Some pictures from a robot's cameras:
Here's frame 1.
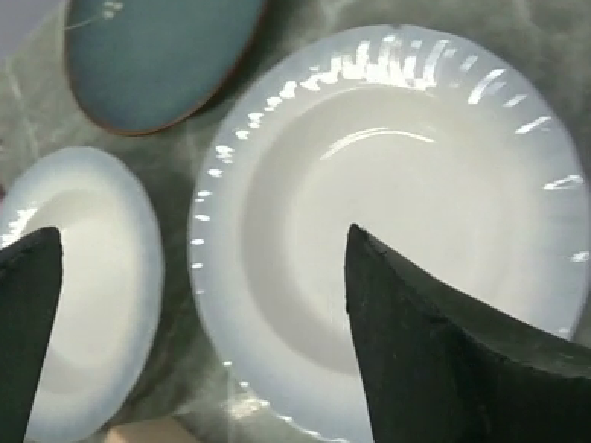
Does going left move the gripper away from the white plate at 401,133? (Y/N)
Y
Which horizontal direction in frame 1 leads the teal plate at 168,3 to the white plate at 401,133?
Right
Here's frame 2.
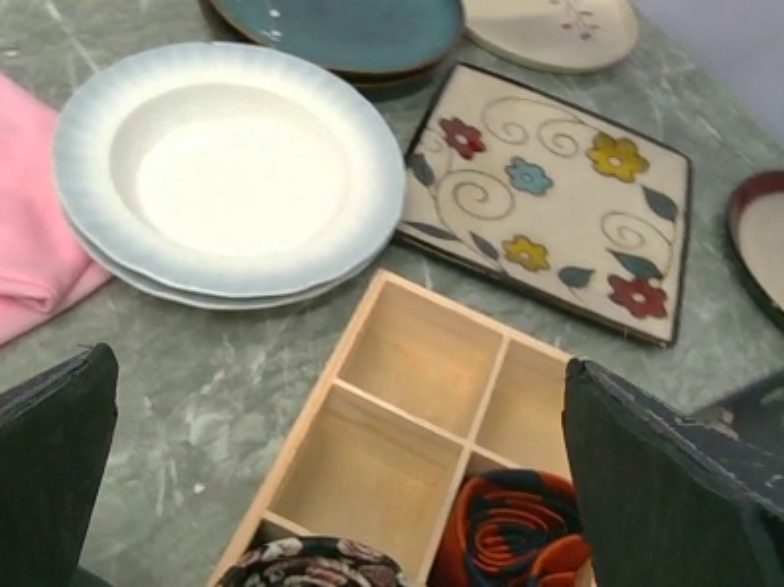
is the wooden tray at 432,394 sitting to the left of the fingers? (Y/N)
N
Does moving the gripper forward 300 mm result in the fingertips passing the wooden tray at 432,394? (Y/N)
Y
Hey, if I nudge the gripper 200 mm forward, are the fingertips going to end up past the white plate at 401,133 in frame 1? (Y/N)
Y
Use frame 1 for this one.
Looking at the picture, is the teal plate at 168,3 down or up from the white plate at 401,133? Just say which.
Up
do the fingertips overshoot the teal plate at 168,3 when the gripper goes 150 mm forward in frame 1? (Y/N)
N
